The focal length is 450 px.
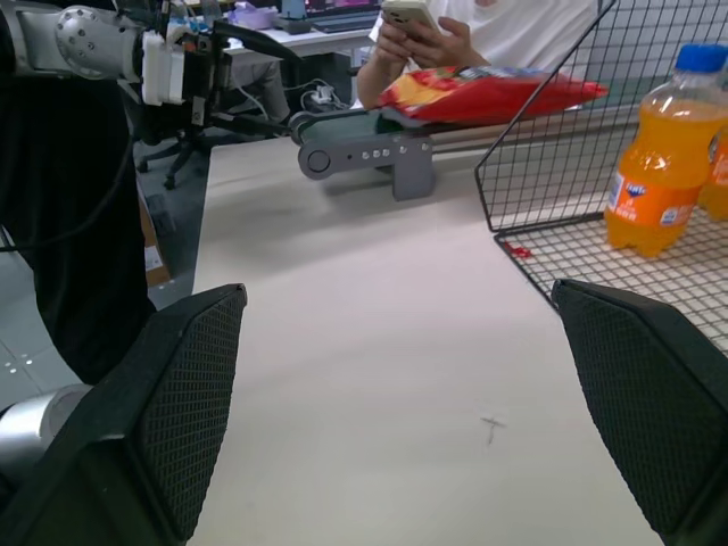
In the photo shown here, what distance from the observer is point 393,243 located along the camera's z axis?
422 millimetres

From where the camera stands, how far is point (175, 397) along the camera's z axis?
66 millimetres

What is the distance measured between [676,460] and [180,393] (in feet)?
0.244

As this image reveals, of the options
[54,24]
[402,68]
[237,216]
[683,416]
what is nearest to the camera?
[683,416]

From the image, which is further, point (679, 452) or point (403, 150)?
point (403, 150)

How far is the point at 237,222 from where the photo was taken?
0.471m

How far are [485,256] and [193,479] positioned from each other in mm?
358

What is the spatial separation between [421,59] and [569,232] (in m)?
0.461

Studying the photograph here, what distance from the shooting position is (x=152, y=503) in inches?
2.39

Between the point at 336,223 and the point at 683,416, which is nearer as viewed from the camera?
the point at 683,416

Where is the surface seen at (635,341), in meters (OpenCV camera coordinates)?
(0.046, 0.012, 0.075)

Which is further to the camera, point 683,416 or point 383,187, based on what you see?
point 383,187

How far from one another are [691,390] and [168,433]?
0.245 feet

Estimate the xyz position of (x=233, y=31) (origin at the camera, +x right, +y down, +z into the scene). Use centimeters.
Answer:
(-10.6, -20.3, 37.3)

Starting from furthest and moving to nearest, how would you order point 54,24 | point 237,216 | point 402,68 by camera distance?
point 402,68 → point 237,216 → point 54,24

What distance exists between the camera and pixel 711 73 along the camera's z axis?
30.1 cm

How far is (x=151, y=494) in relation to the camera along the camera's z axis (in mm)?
60

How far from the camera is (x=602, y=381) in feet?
0.275

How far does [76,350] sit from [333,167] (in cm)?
71.3

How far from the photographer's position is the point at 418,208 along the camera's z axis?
47.4 cm

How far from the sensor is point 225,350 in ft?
0.282

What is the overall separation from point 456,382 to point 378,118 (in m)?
0.323

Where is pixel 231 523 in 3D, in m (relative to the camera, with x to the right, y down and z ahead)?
(-0.063, 0.124, 0.220)
